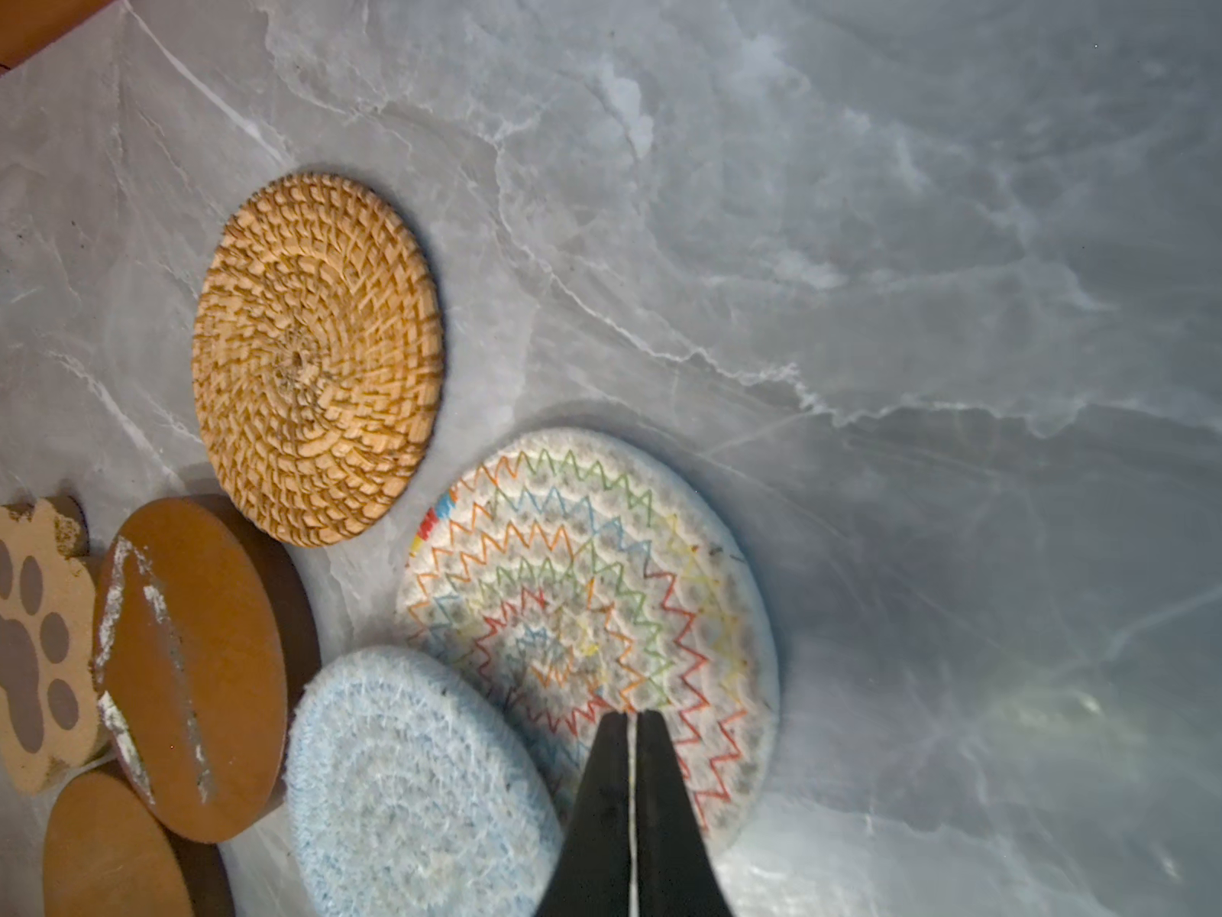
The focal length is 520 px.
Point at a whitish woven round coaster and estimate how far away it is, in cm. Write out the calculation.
Position in the image: (579, 590)
Edges: (471, 470), (752, 799)
Span in the image = √((752 - 471)² + (799 - 470)²) = 433 px
Real span ≈ 9.7 cm
Distance from the camera = focal length × real span / span in the image = 520 × 9.7 / 433 = 11.6 cm
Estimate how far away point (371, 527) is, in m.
0.156
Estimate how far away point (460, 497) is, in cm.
13.8
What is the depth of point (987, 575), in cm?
9.6
